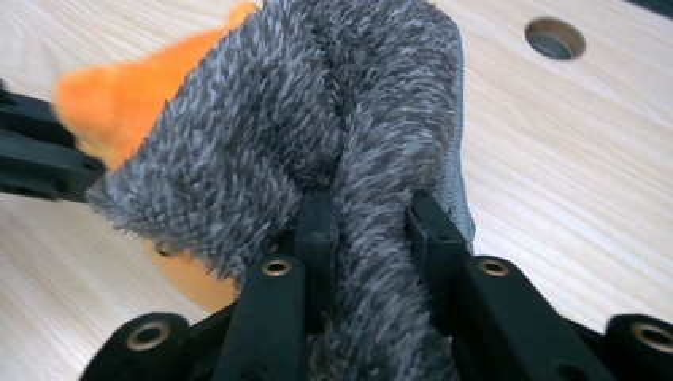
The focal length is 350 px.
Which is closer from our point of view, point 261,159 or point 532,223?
point 261,159

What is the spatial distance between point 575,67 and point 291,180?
0.277m

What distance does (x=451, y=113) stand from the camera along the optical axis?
105 millimetres

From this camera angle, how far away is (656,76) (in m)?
0.270

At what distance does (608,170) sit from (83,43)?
1.311 ft

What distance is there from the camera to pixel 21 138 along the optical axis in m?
0.113

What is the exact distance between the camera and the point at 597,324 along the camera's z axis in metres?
0.191

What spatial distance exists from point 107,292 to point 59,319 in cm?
2.6

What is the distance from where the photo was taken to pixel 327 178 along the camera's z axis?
11.4 centimetres

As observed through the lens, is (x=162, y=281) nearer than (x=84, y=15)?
Yes

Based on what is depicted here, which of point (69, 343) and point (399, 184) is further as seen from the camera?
point (69, 343)

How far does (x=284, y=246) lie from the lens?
0.308ft

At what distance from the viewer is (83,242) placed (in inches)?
7.97

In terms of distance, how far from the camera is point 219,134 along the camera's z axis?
3.64 inches

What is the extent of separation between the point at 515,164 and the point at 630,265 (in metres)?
0.089

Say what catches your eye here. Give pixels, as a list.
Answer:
- orange plush (102, 96)

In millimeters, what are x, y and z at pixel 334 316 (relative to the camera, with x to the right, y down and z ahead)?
(0, 30, 82)

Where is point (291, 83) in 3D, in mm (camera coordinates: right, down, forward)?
(-13, -32, 100)
